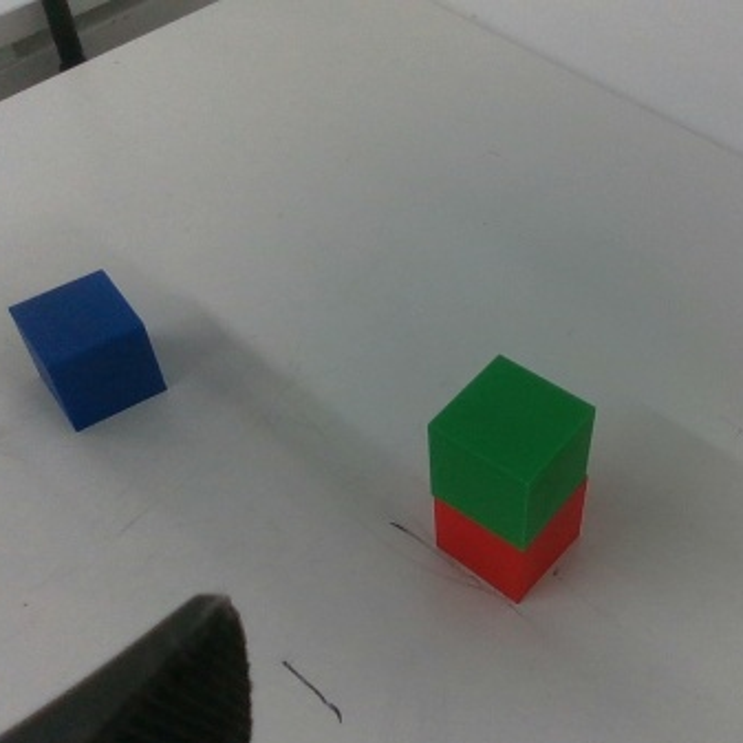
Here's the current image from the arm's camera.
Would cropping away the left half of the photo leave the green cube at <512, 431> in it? Yes
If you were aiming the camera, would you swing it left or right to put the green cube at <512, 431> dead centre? Right
